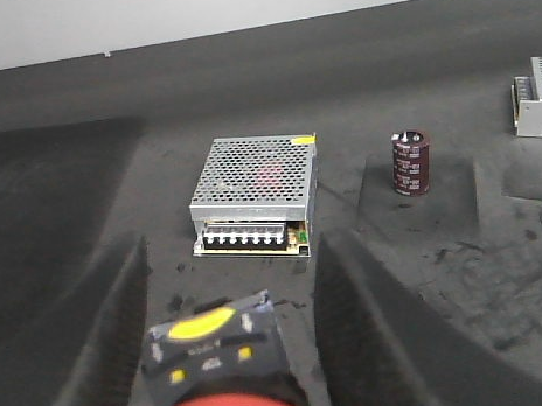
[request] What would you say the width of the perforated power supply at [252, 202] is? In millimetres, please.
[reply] around 99 mm
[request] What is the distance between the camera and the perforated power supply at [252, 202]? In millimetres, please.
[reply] around 462 mm
